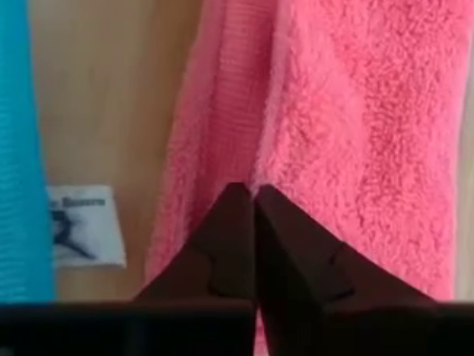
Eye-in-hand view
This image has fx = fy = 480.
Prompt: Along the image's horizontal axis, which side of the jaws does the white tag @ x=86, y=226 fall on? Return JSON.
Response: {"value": "left"}

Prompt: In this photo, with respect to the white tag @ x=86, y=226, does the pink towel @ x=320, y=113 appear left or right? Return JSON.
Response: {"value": "right"}

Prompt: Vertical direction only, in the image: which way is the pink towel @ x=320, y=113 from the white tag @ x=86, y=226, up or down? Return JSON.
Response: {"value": "up"}

